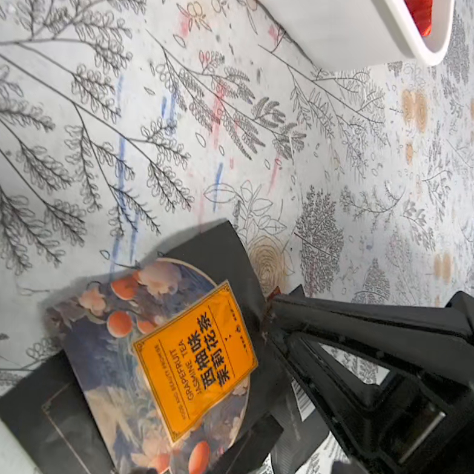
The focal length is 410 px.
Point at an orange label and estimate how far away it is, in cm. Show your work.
Position in the image: (192, 365)
Edges: (171, 320), (224, 398)
Span in the image = sqrt((224 - 171)^2 + (398 - 320)^2) = 94 px
Real span: about 3.7 cm
Distance = focal length * real span / span in the image = 410 * 3.7 / 94 = 16.1 cm
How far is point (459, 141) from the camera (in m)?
0.526
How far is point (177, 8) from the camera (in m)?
0.165
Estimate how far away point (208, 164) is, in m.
0.180
